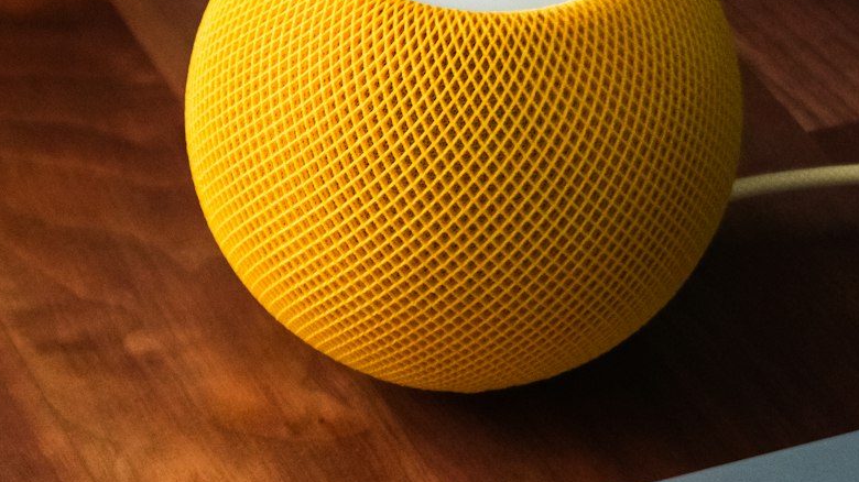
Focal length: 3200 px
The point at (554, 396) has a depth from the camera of sixty-one centimetres.
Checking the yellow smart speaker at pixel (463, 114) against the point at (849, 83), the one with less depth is the yellow smart speaker at pixel (463, 114).
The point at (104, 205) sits sixty-three centimetres from the camera.
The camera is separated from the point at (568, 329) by fifty-seven centimetres.
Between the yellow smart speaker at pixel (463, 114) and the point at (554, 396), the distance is eight centimetres.
